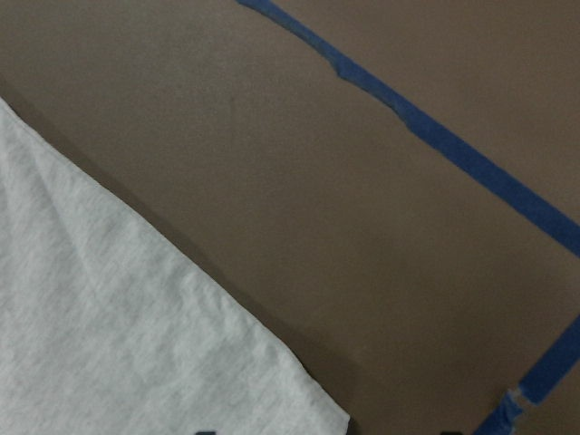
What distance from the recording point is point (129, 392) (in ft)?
0.632

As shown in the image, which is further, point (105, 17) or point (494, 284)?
point (105, 17)

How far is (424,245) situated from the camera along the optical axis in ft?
0.580

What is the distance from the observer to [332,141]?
0.191 meters

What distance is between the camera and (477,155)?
17.7 centimetres

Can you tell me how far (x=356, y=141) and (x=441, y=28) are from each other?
63mm

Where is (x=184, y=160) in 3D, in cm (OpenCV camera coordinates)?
(-5.2, -2.7, 20.4)

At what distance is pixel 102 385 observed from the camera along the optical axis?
0.643 feet

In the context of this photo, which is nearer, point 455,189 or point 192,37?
point 455,189

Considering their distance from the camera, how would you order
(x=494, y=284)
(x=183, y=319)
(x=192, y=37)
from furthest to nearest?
(x=192, y=37) → (x=183, y=319) → (x=494, y=284)

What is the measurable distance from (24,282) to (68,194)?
0.164 ft

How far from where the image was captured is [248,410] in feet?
0.597

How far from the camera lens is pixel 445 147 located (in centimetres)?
18.0

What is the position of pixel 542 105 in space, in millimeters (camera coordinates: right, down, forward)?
(105, -46, 175)

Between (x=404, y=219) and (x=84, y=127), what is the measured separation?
168 millimetres

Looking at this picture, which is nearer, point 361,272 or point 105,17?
point 361,272

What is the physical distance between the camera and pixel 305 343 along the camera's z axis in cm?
18.2

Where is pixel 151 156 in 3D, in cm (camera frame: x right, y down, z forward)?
(-6.9, -3.0, 20.8)

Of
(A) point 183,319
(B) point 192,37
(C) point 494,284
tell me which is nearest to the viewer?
(C) point 494,284

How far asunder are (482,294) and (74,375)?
189 mm

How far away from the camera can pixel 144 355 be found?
0.194 meters

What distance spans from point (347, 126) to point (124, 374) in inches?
6.06

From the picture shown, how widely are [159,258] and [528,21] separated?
195 millimetres
